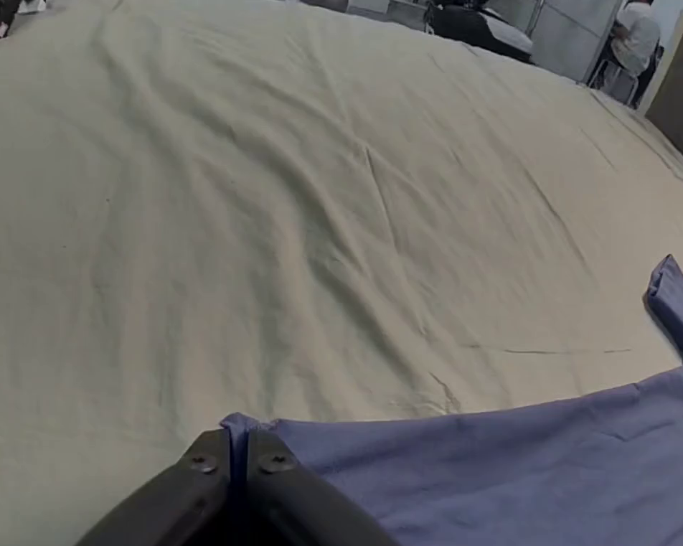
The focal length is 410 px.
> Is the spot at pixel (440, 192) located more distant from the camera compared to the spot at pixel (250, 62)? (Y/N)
N
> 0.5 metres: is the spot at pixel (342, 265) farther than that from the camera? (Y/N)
N
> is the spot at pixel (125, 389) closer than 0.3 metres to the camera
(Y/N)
Y
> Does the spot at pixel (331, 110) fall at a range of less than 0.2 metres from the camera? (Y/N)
N
